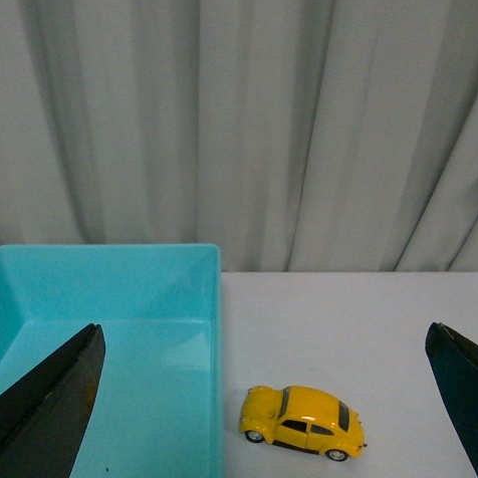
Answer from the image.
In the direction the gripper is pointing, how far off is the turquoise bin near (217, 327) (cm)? 16.9cm
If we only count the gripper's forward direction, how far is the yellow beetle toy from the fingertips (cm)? 13.3cm
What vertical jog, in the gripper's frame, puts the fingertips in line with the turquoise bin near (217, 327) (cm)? down: 15.2cm
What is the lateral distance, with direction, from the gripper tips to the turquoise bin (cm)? left: 1.4cm
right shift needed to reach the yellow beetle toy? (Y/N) Y
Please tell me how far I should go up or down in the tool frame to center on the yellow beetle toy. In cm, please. down: 22.1cm
